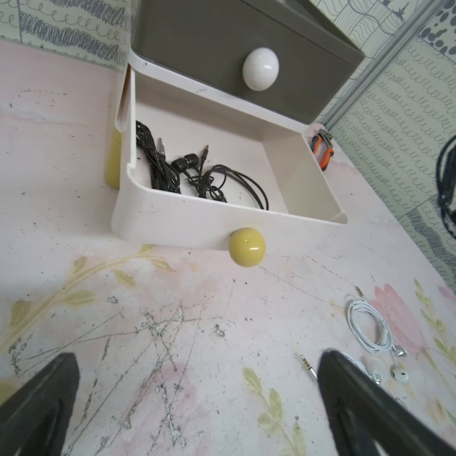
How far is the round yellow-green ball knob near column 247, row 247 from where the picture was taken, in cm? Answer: Approx. 19.0 cm
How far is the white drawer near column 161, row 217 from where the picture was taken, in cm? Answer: Approx. 17.2 cm
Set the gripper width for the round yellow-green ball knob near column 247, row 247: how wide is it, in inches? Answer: Approx. 1.1 in
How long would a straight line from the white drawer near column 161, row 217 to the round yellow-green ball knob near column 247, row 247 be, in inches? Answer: Approx. 2.6 in
